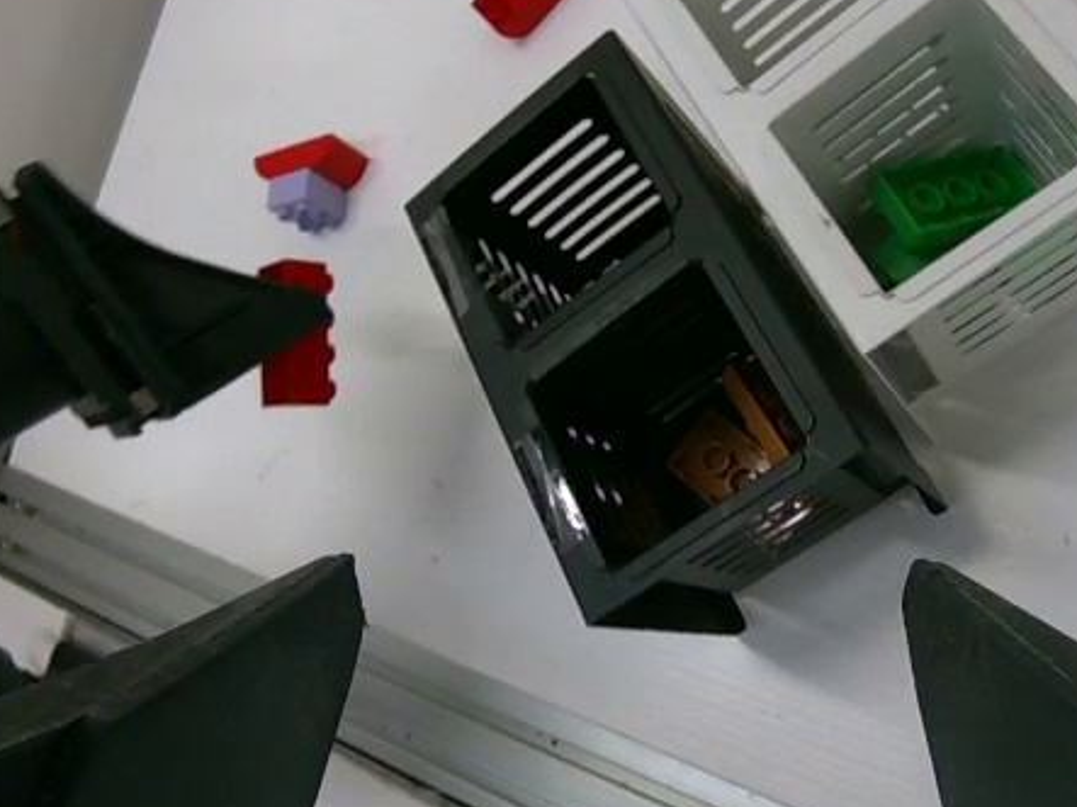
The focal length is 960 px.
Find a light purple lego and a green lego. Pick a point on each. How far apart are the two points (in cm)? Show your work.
Light purple lego: at (300, 195), depth ≈ 54.9 cm
Green lego: at (939, 200), depth ≈ 34.9 cm
Gap across the image ≈ 31.7 cm
Depth gap = 54.9 - 34.9 = 20.0 cm
Total distance = √(gap across the image² + depth gap²) = √(31.7² + 20.0²) = 37.5 cm
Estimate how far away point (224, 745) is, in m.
0.11
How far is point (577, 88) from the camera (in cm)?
34.8
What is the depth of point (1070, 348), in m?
0.38
